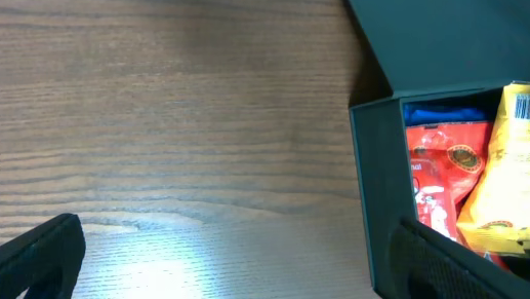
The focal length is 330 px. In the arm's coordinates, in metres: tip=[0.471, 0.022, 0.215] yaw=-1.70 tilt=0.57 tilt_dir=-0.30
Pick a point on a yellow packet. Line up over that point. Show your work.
Yellow packet: pixel (507, 225)
Spot straight below the gripper: (205, 175)
Error right in the image ~ 0.259 m
Error up in the image ~ -0.038 m
Image right, in the arm's axes = (cos(yaw), sin(yaw)) = (cos(-1.70), sin(-1.70)) = (-0.129, -0.992)
Image up, in the arm's axes = (-sin(yaw), cos(yaw)) = (0.992, -0.129)
Move = error right * image right + error up * image up = 0.259 * (-0.129, -0.992) + (-0.038) * (0.992, -0.129) = (-0.071, -0.252) m
Target = tip + move = (0.471, 0.022) + (-0.071, -0.252) = (0.400, -0.230) m
Distance to move = sqrt((-0.071)**2 + (-0.252)**2) = 0.262 m
Lined up already (within 0.02 m)? 0.262 >= 0.02, so no
